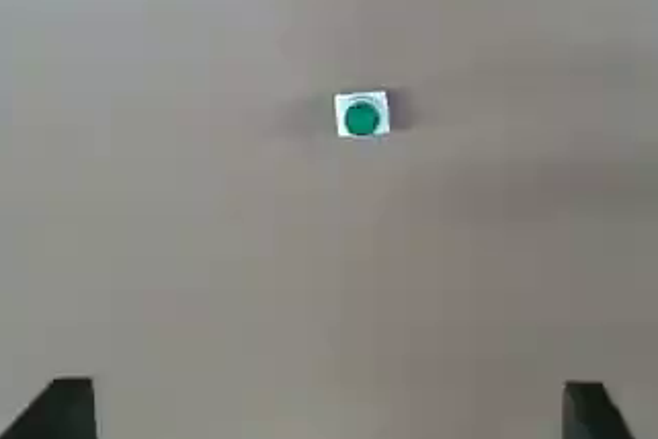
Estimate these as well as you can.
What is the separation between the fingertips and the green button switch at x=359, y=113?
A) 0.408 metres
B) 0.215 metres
A

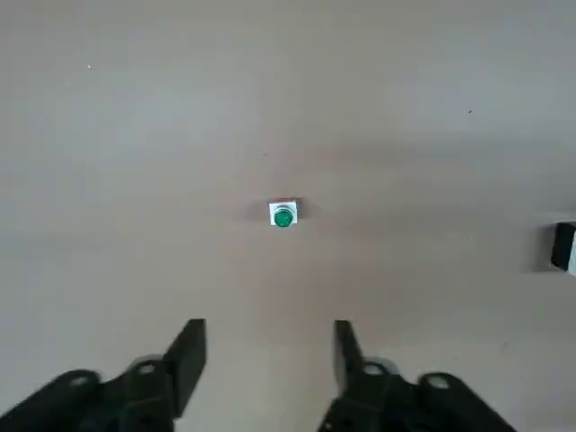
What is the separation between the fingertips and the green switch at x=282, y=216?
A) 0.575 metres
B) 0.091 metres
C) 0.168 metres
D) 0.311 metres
D

